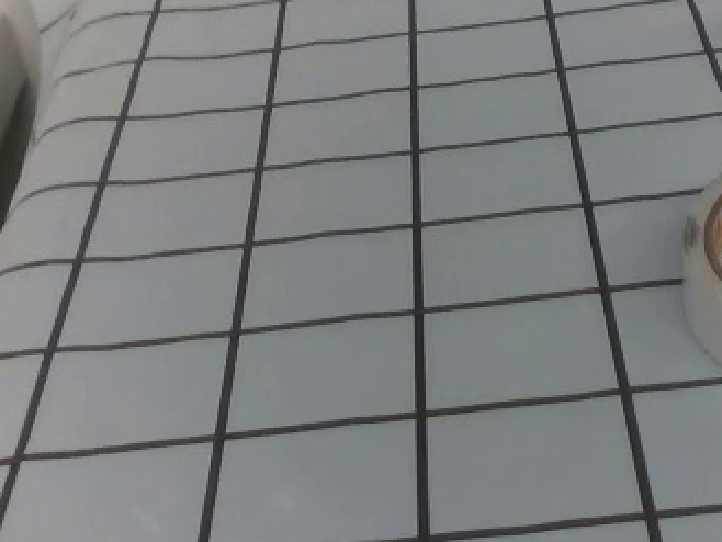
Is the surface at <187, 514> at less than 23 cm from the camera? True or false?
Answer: false
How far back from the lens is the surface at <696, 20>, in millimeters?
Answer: Approximately 477 mm.
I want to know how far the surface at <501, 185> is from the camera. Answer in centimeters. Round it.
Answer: Roughly 41 cm from the viewpoint.
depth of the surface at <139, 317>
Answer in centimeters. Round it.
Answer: Close to 38 cm.
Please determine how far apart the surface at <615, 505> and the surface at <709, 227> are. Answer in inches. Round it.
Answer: I'd say 3 in.
